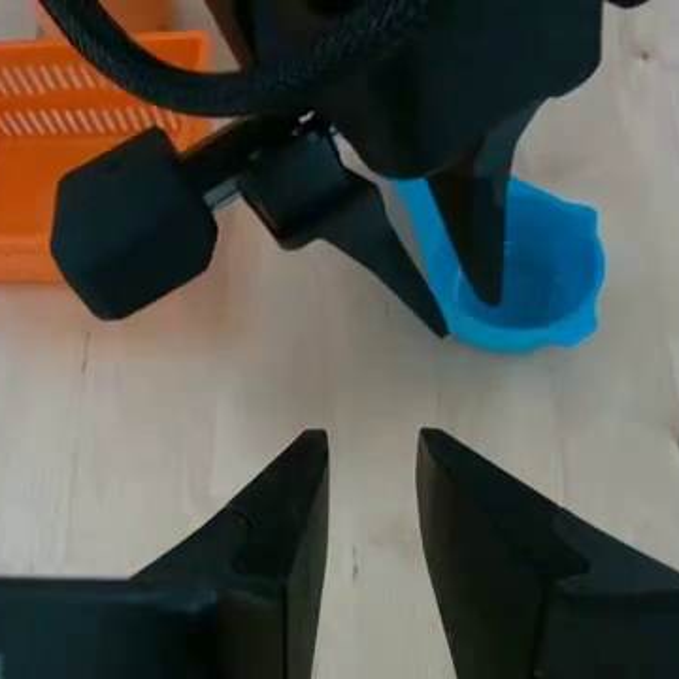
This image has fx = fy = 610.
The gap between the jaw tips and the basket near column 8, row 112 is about 0.309 metres.
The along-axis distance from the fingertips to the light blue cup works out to 0.144 metres.
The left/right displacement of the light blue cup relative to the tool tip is 0.085 metres right.
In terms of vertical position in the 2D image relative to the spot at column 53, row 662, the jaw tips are further up.
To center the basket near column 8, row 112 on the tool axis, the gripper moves 0.173 metres left and 0.062 metres up.
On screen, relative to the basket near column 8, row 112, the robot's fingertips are lower.
